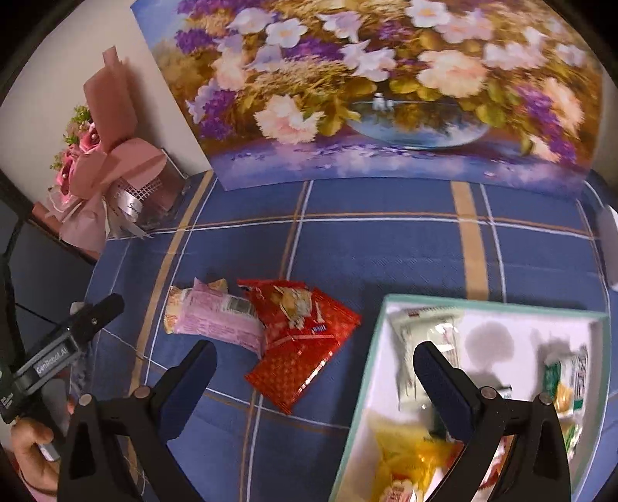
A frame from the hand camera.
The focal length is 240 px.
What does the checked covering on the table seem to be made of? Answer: Woven fabric
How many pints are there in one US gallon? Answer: Eight pints
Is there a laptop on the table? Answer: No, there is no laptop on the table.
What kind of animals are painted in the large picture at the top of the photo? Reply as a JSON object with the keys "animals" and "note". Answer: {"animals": null, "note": "The picture shows flowers in a bowl, not animals."}
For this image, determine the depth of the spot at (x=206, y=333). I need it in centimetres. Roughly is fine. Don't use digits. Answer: twenty-two centimetres
